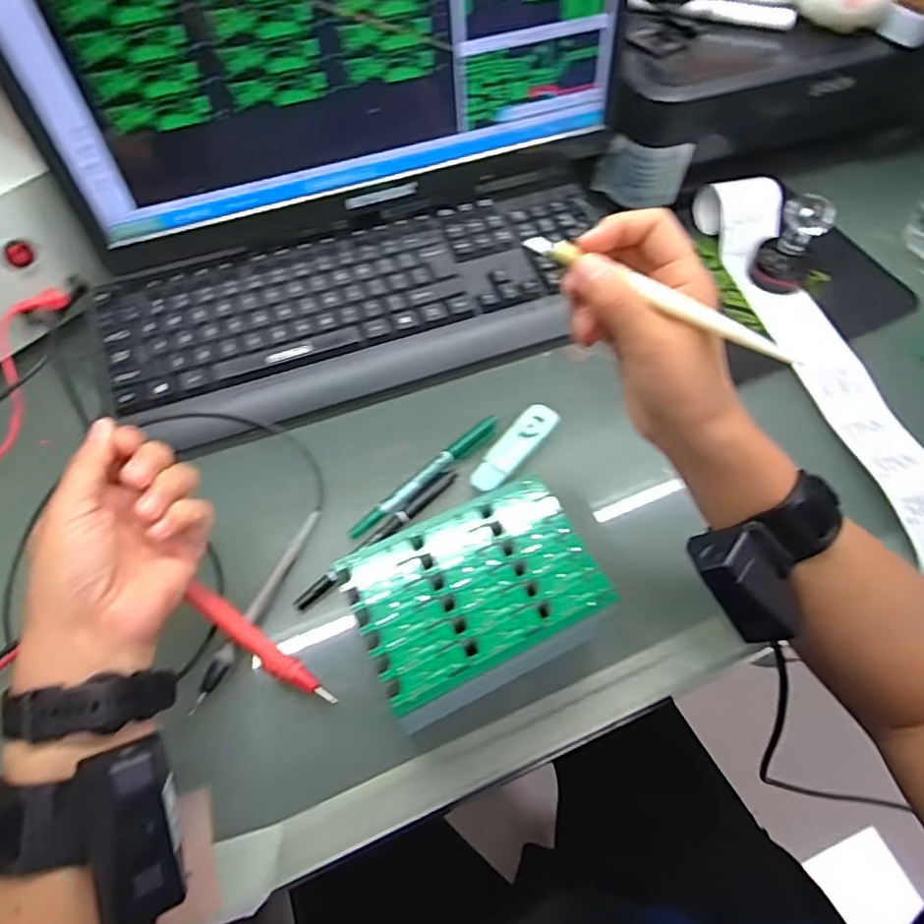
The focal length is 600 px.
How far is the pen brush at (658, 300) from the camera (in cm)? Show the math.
Opposite edges: (535, 238), (794, 360)
Physical size across the view ≈ 14.4 cm
Size in the image = √((794 − 535)² + (360 − 238)²) = 286 px
Distance = focal length × physical size / size in the image = 600 × 14.4 / 286 = 30.2 cm
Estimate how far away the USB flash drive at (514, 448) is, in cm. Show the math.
Opposite edges: (550, 408), (476, 490)
Physical size across the view ≈ 8.1 cm
Size in the image = √((550 − 476)² + (490 − 408)²) = 110 px
Distance = focal length × physical size / size in the image = 600 × 8.1 / 110 = 44.2 cm
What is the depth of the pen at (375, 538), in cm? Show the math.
Opposite edges: (294, 609), (455, 472)
Physical size across the view ≈ 14.4 cm
Size in the image = √((455 − 294)² + (609 − 472)²) = 211 px
Distance = focal length × physical size / size in the image = 600 × 14.4 / 211 = 40.9 cm
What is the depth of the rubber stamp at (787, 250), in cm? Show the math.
Opposite edges: (817, 195), (768, 291)
Physical size across the view ≈ 9.3 cm
Size in the image = √((817 − 768)² + (291 − 195)²) = 108 px
Distance = focal length × physical size / size in the image = 600 × 9.3 / 108 = 51.7 cm
